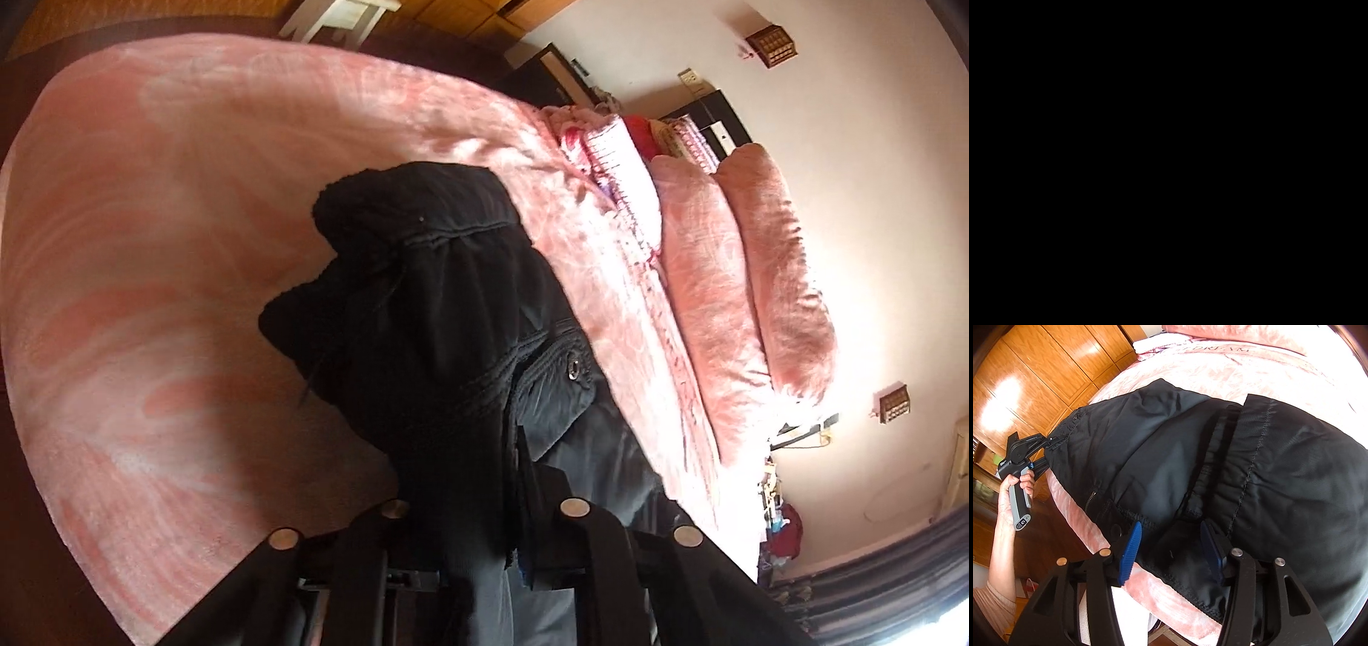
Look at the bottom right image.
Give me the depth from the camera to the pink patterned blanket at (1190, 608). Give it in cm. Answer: Depth: 11.3 centimetres.
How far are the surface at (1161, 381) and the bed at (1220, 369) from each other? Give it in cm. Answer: The distance is about 16.8 centimetres.
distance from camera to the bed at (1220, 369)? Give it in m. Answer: Its depth is about 0.252 metres.
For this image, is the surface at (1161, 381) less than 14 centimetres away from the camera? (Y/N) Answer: N
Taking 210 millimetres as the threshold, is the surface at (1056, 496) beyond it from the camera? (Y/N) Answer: Y
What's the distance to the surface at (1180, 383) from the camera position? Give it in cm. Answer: About 26.9 centimetres from the camera.
